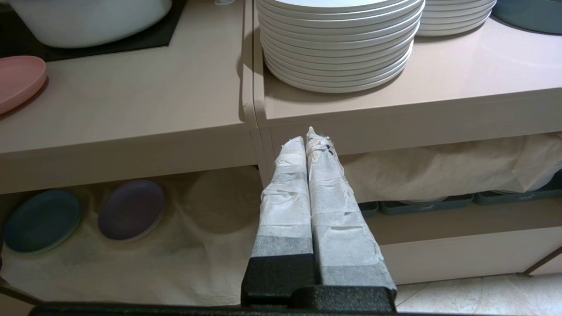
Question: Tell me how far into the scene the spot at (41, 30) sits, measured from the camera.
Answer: 22.5 inches

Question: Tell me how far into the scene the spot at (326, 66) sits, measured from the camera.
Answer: 14.8 inches

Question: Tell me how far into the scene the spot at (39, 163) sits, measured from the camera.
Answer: 16.5 inches

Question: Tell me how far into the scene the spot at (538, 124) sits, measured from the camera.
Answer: 17.7 inches

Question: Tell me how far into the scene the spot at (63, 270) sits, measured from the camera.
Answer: 29.5 inches

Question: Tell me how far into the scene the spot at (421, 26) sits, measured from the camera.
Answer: 18.7 inches

